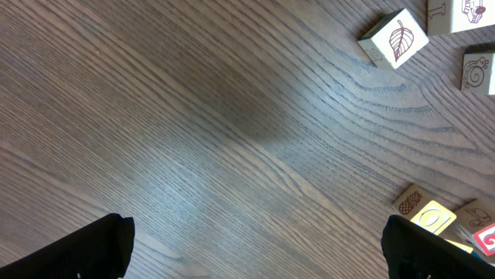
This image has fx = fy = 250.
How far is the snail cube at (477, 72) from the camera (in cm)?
19.2
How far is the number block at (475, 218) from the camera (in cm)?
24.4
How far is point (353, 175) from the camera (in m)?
0.243
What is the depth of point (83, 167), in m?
0.258
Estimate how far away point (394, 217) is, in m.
0.089
